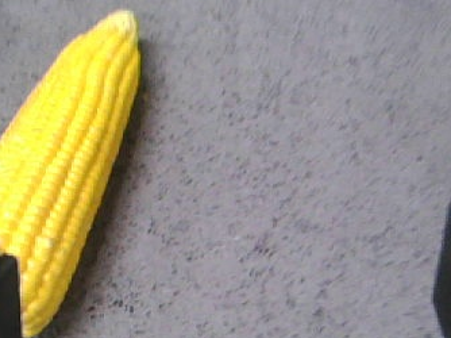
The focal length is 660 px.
[request] For alignment with the corn, what lateral step should the arm take? Measure in millimetres.
[reply] left by 71
[request] Would moving the gripper 100 mm in its pointing direction leave it still before the corn? Return a boolean.
[reply] true
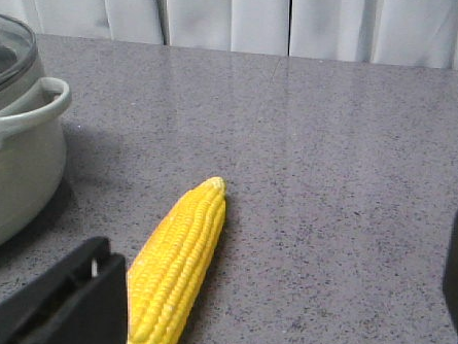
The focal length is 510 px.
[request] For alignment with the pot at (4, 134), what lateral step should the arm take? Measure in millimetres.
[reply] left by 187
[request] Would moving the gripper 130 mm in its pointing direction leave it still before the pot? Return a boolean.
[reply] true
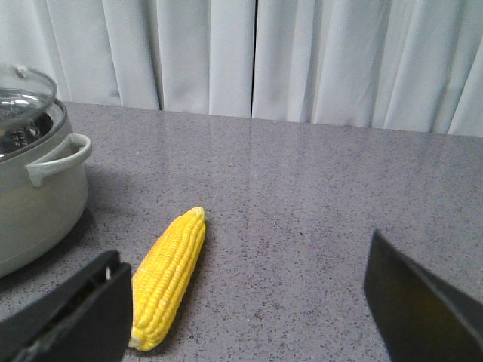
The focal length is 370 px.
[request] For alignment with the corn, what lateral step should the arm take? Measure in millimetres.
[reply] left by 73
[request] Would moving the gripper 100 mm in its pointing direction leave it still before the pot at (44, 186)? Return a boolean.
[reply] true
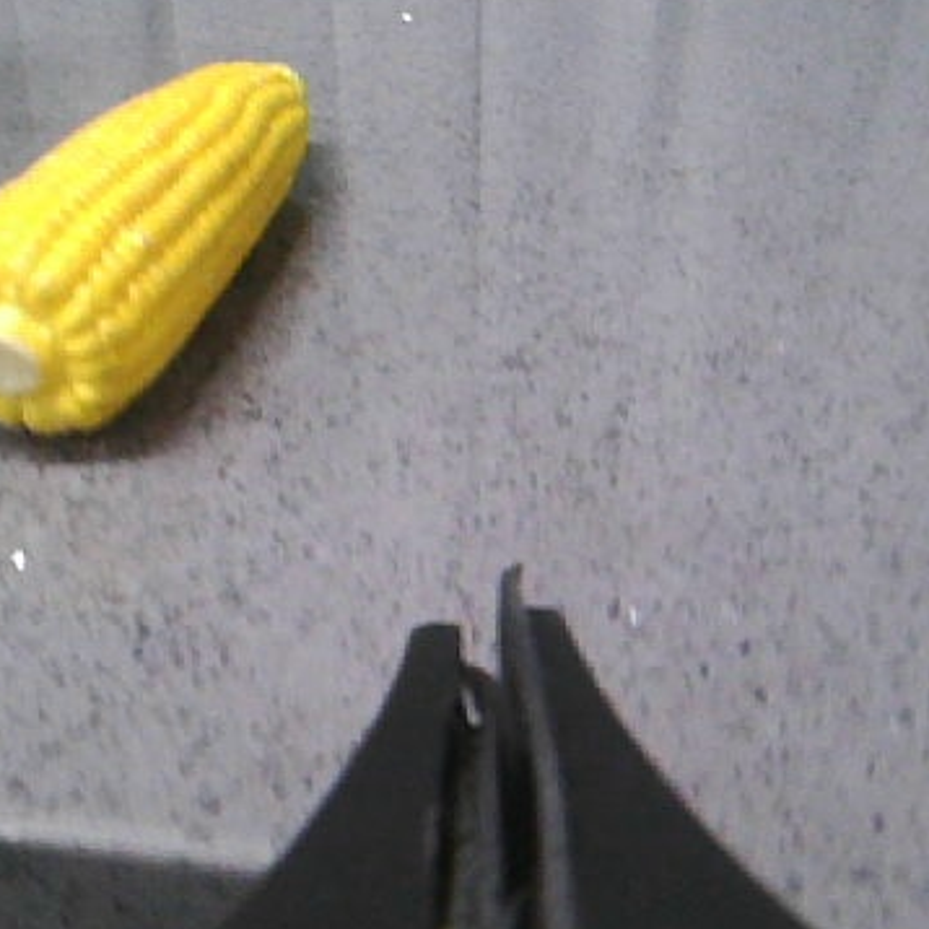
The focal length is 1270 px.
[request] For alignment with the corn, what lateral step should the arm take? Measure in millimetres.
[reply] left by 82
[request] Would moving the gripper 80 mm in its pointing direction leave it still before the corn? Return a boolean.
[reply] true
